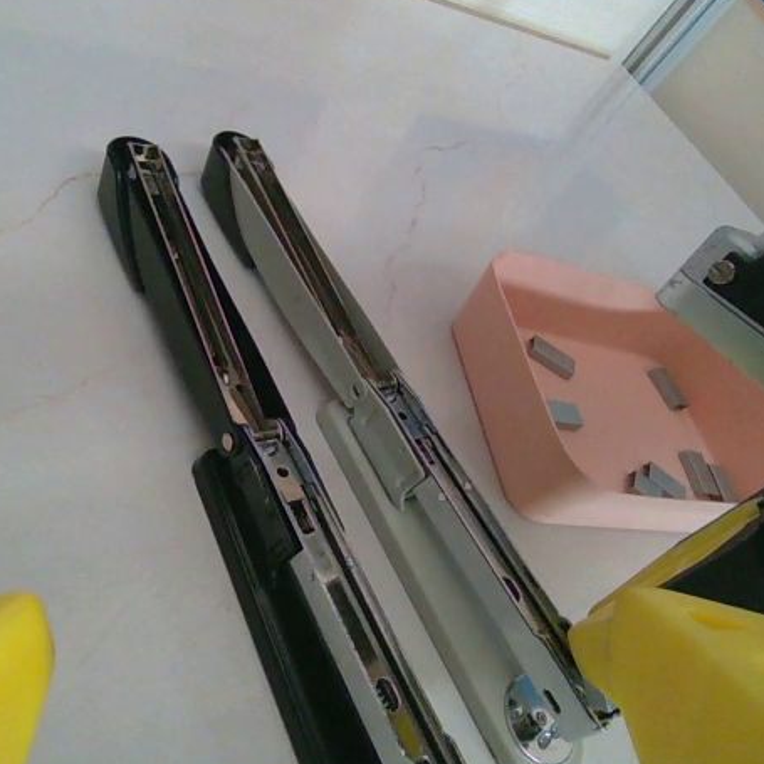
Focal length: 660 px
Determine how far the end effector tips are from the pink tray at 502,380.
21.4 cm
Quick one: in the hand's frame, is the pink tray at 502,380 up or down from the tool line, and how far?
5.4 cm down
